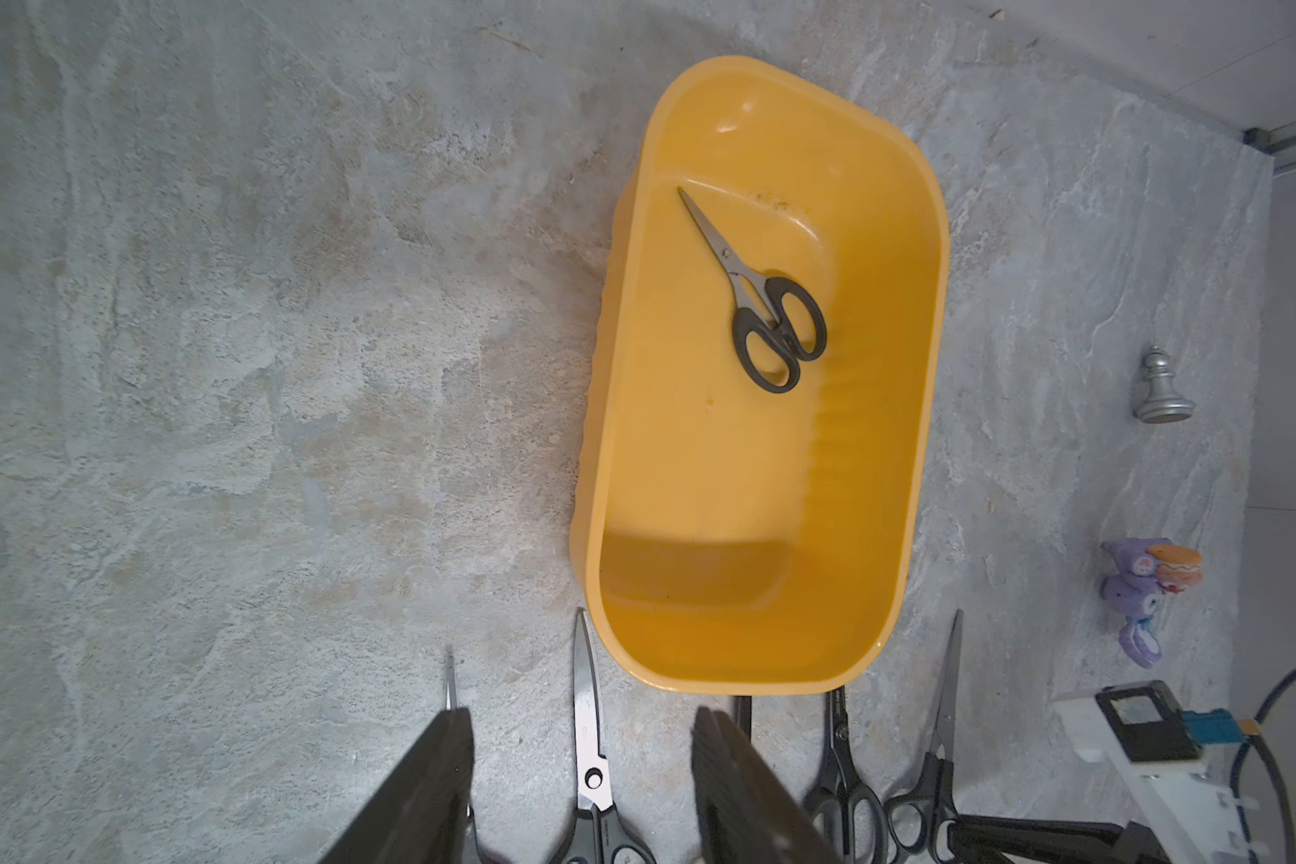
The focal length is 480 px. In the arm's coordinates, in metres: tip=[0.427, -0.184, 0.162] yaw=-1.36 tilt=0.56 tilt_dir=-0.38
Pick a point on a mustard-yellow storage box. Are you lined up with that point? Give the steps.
Mustard-yellow storage box: at (706, 463)
Going straight down, the gripper lands at: (489, 558)
Offset right in the picture ≈ 0.116 m
Offset up in the picture ≈ 0.041 m
Picture right, in the arm's axes = (cos(yaw), sin(yaw)) = (cos(-1.36), sin(-1.36)) = (0.209, -0.978)
Picture up, in the arm's axes = (-sin(yaw), cos(yaw)) = (0.978, 0.209)
Move = offset right × picture right + offset up × picture up = 0.116 × (0.209, -0.978) + 0.041 × (0.978, 0.209) = (0.064, -0.105) m
Target = tip + move = (0.427, -0.184) + (0.064, -0.105) = (0.491, -0.289) m
Length of the move = √(0.064² + (-0.105)²) = 0.123 m
Lined up (within 0.02 m)? 0.123 ≥ 0.02, so no
